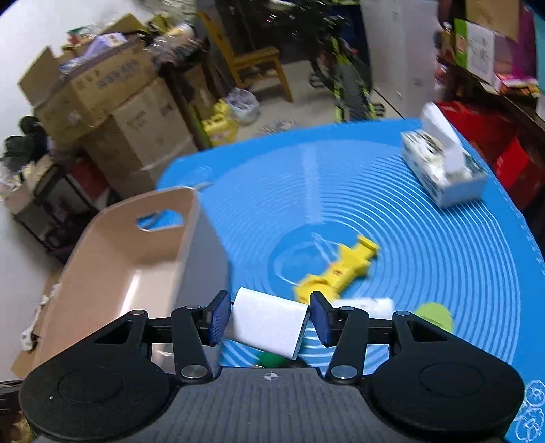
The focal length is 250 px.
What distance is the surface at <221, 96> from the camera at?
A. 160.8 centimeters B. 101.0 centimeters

A

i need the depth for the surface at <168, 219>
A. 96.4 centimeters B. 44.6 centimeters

B

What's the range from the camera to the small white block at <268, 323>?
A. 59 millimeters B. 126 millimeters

B

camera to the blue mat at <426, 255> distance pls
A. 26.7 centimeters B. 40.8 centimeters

A

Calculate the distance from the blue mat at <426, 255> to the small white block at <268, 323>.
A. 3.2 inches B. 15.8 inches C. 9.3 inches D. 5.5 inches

C

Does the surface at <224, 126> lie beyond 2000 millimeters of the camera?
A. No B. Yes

A

